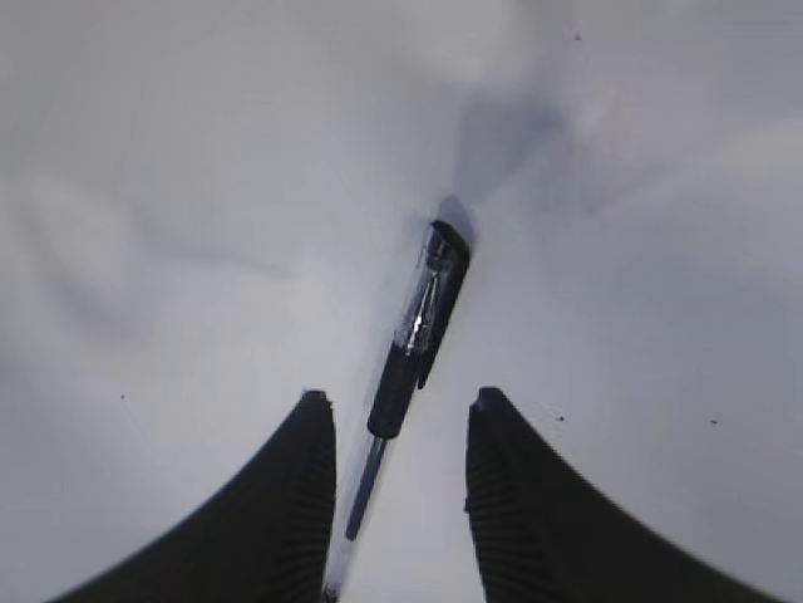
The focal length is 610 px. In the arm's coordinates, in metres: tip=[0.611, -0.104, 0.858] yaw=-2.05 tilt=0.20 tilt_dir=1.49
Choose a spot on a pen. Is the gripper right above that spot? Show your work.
Pen: at (444, 258)
Spot straight below the gripper: (428, 284)
Offset right in the picture ≈ 0.004 m
Offset up in the picture ≈ 0.008 m
Picture right, in the arm's axes = (cos(yaw), sin(yaw)) = (cos(-2.05), sin(-2.05)) = (-0.461, -0.887)
Picture up, in the arm's axes = (-sin(yaw), cos(yaw)) = (0.887, -0.461)
Move = offset right × picture right + offset up × picture up = 0.004 × (-0.461, -0.887) + 0.008 × (0.887, -0.461) = (0.005, -0.007) m
Goal = tip + move = (0.611, -0.104) + (0.005, -0.007) = (0.616, -0.111) m
Distance to move = √(0.005² + (-0.007)²) = 0.009 m
Lined up (within 0.02 m)? 0.009 < 0.02, so yes
